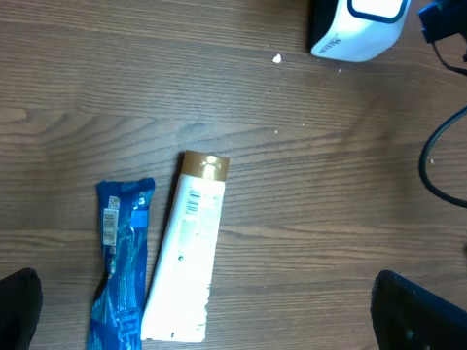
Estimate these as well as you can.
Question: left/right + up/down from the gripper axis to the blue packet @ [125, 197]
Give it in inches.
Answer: Left: 3.1 in / down: 3.4 in

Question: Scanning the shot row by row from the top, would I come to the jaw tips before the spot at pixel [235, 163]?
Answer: No

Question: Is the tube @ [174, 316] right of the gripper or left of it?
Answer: Left

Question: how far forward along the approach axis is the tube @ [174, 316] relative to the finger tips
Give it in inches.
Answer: Approx. 6.7 in

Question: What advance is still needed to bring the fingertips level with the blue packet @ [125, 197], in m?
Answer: Approx. 0.205 m

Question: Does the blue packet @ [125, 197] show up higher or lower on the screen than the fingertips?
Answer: Higher

